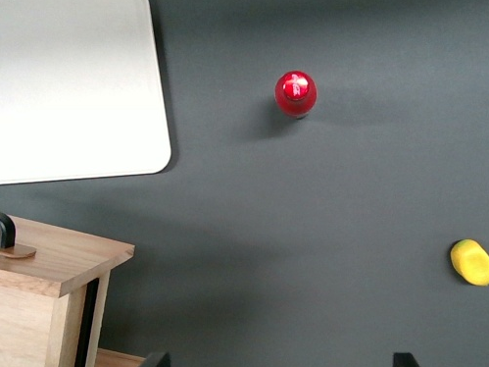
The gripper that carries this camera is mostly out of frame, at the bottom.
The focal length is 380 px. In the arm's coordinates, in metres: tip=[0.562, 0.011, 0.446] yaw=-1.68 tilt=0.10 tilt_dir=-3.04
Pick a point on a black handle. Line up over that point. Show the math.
Black handle: at (6, 227)
Spot straight below the gripper: (289, 197)
Offset right in the picture: about -0.257 m
Offset up in the picture: about 0.018 m, after correcting for the viewing angle (in raw pixels, the point is below the landing spot)
Picture right, in the arm's axes = (cos(yaw), sin(yaw)) = (cos(-1.68), sin(-1.68)) = (-0.109, -0.994)
Picture up, in the arm's axes = (-sin(yaw), cos(yaw)) = (0.994, -0.109)
Move = offset right * picture right + offset up * picture up = -0.257 * (-0.109, -0.994) + 0.018 * (0.994, -0.109) = (0.046, 0.253) m
New position = tip + move = (0.562, 0.011) + (0.046, 0.253) = (0.608, 0.264) m
Length of the move = sqrt(0.046^2 + 0.253^2) = 0.257 m
Lined up before the move (within 0.02 m)? 0.257 >= 0.02, so no
